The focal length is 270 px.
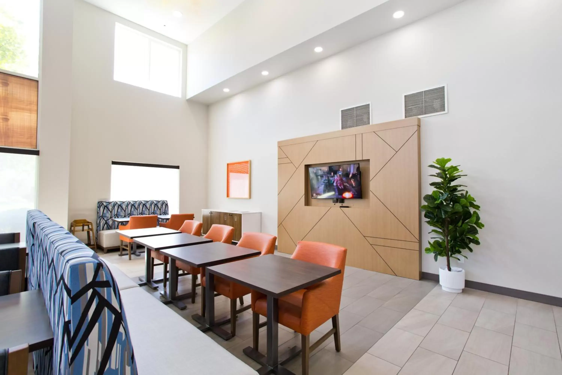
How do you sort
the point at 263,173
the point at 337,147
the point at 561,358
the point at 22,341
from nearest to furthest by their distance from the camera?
the point at 22,341 → the point at 561,358 → the point at 337,147 → the point at 263,173

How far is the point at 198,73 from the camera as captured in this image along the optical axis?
812 centimetres

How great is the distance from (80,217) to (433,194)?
296 inches

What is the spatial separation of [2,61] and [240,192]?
17.5 feet

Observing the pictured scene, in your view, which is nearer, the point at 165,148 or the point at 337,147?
the point at 337,147

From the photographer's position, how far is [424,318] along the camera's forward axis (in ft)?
9.90

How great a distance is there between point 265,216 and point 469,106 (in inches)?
190

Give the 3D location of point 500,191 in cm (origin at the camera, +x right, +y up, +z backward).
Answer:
(306, -6, -380)

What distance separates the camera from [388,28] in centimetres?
487

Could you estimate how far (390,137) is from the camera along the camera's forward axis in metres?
4.68

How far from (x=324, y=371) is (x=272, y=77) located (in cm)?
646

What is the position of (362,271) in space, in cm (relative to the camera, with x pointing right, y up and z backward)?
(144, -149, -483)

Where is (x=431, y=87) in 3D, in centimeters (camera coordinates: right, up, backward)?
(245, 163, -446)

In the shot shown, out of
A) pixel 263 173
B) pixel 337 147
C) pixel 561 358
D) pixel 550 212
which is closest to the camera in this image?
pixel 561 358

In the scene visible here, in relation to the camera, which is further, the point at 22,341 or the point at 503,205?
the point at 503,205

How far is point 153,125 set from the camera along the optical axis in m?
7.90

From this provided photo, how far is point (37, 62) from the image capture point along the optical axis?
504 centimetres

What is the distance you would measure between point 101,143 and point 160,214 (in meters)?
2.36

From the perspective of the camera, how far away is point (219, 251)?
2855 millimetres

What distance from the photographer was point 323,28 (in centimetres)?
495

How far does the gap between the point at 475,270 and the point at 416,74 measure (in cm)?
324

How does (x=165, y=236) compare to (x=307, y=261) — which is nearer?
(x=307, y=261)

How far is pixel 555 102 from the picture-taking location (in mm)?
3451
